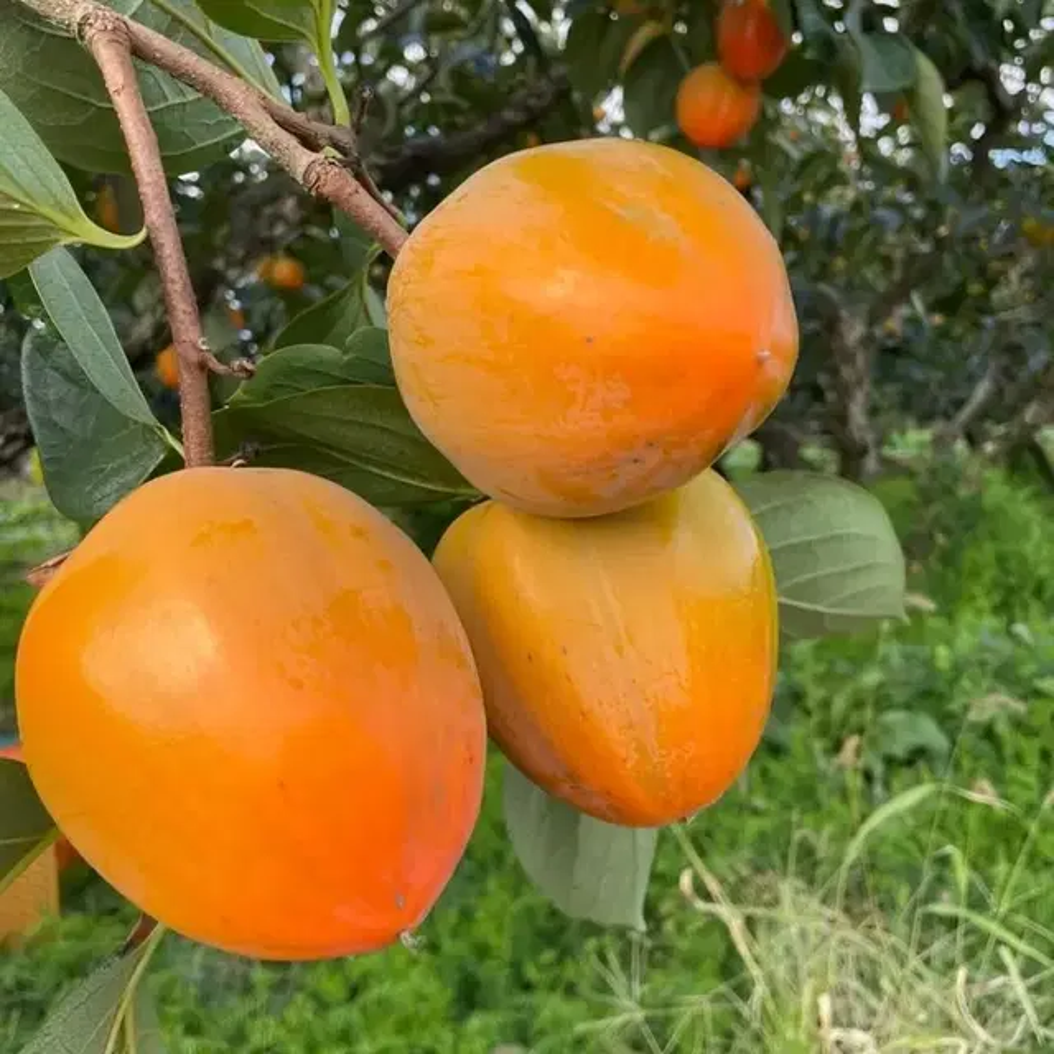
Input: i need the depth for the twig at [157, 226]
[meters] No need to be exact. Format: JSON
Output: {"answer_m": 0.33}
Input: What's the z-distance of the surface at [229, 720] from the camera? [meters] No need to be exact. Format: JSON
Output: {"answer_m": 0.29}
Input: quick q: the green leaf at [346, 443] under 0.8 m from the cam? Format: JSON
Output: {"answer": true}
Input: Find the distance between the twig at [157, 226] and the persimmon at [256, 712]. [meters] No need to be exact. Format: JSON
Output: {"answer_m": 0.09}
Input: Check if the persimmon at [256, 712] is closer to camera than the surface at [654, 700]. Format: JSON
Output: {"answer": true}
